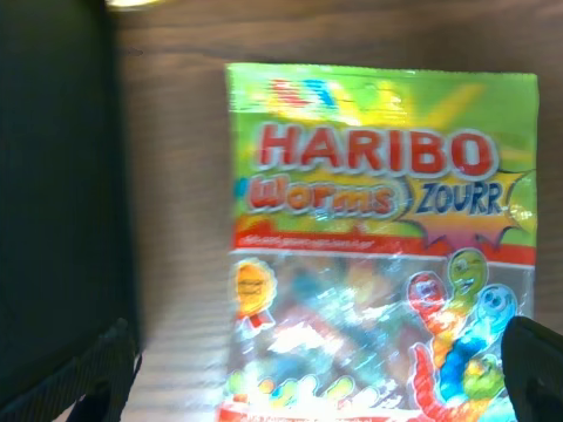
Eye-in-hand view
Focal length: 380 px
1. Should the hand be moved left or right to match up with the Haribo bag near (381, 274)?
right
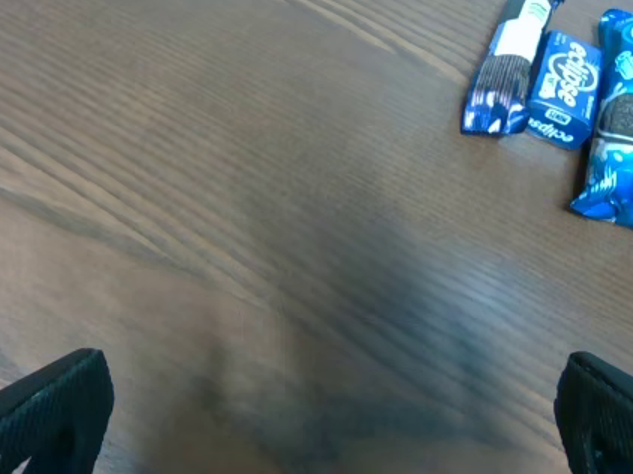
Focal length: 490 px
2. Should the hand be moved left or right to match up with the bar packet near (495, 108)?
right
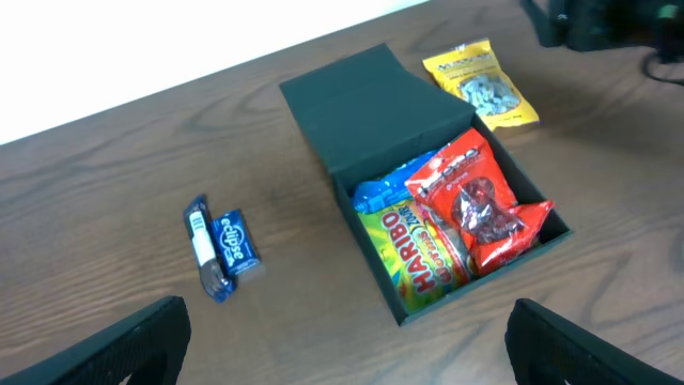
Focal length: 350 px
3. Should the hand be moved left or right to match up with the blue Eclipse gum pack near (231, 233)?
left
